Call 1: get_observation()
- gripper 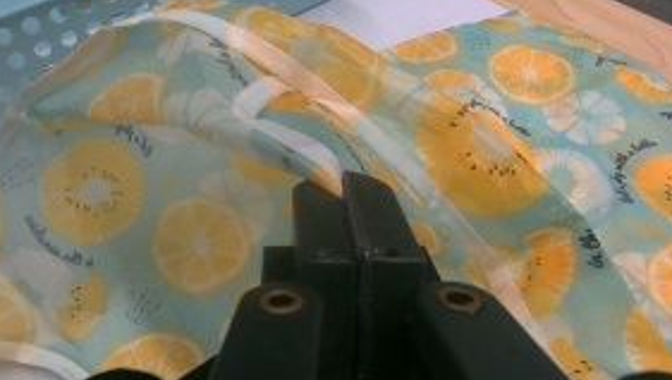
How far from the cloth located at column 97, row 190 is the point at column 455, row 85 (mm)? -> 206 millimeters
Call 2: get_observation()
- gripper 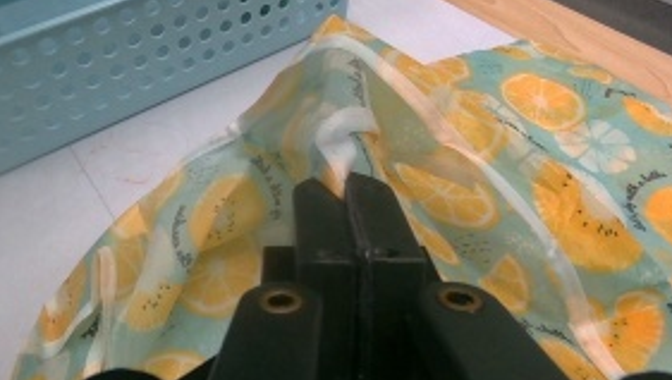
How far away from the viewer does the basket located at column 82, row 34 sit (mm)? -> 263 millimeters
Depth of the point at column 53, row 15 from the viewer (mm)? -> 398 millimeters
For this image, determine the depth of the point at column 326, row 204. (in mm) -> 105 millimeters
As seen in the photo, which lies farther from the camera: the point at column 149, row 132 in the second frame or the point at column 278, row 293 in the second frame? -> The point at column 149, row 132 in the second frame
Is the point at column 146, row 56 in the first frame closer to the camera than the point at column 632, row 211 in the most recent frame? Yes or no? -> Yes
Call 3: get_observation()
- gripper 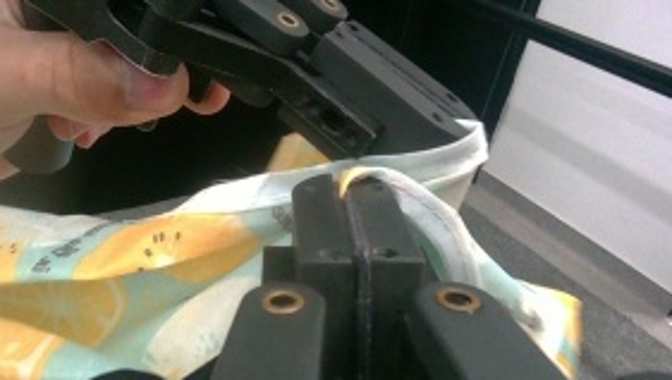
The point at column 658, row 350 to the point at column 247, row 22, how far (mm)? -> 1701 millimeters
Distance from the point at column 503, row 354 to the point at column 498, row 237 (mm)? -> 1827 millimeters
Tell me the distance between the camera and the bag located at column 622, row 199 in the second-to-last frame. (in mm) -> 283 millimeters
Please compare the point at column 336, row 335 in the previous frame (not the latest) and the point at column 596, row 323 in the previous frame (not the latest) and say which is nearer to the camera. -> The point at column 336, row 335 in the previous frame (not the latest)
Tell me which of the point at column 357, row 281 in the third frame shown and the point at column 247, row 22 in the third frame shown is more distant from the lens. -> The point at column 247, row 22 in the third frame shown
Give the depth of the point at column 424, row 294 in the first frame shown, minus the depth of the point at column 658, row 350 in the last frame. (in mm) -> -1403 millimeters
